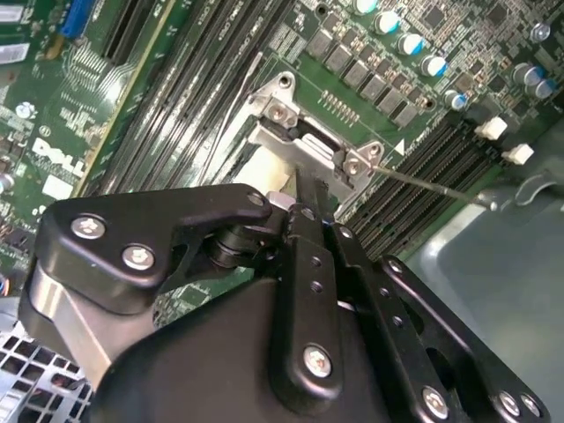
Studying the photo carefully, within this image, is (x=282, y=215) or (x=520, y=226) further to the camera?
(x=520, y=226)

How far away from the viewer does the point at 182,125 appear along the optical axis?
169 mm

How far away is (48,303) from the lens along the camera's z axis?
7.0 cm

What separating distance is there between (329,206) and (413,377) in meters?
0.086

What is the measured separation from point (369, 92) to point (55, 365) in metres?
0.281

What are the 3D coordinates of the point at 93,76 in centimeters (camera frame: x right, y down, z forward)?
(-8.6, -6.2, 16.0)

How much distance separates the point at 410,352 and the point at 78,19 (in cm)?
17.1

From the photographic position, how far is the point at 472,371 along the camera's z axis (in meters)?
0.088

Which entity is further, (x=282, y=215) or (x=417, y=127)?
(x=417, y=127)

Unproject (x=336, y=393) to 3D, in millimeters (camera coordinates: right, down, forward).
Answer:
(9, 31, 59)

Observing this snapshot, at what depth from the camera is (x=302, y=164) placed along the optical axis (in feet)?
0.567

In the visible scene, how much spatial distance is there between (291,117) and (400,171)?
6.4 centimetres

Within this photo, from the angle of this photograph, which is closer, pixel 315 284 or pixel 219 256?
pixel 315 284

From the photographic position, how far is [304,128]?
17.0 cm

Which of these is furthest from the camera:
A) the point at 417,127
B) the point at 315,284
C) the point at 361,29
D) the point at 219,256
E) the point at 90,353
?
the point at 417,127

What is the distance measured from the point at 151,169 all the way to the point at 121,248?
0.119 metres

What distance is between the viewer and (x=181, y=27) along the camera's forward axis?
0.148 metres

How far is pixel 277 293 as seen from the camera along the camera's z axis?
0.083m

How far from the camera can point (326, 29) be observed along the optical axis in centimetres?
15.1

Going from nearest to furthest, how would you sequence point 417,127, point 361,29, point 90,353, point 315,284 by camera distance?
point 90,353 < point 315,284 < point 361,29 < point 417,127

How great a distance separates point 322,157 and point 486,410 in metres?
0.122

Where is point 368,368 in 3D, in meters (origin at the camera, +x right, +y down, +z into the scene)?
(0.019, 0.035, 0.075)

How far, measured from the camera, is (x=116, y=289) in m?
0.064
